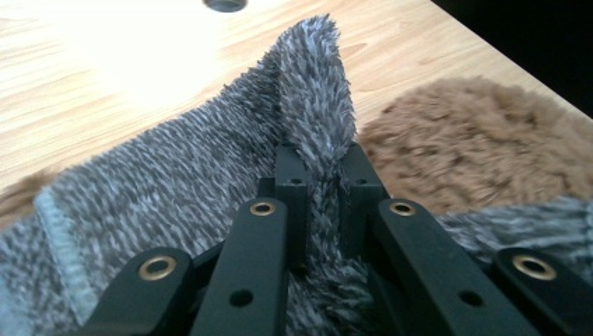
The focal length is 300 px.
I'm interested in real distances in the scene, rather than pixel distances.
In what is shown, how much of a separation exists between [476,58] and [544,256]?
366mm

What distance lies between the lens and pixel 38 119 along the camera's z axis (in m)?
0.227

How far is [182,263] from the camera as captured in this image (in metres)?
0.062

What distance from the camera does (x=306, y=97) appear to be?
11.0cm

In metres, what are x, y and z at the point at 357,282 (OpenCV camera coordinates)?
(0.017, 0.031, 0.082)

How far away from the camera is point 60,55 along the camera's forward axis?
10.32 inches

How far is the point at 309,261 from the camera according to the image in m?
0.089

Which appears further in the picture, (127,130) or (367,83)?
(367,83)

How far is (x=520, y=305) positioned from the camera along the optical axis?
55 millimetres

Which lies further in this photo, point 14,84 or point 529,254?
point 14,84

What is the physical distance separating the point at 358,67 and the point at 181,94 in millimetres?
177

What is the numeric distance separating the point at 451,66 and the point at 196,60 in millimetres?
275

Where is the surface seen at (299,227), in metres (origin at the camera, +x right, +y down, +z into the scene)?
(0.001, 0.017, 0.087)

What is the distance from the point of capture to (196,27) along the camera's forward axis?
1.010 feet

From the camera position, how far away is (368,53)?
0.327m
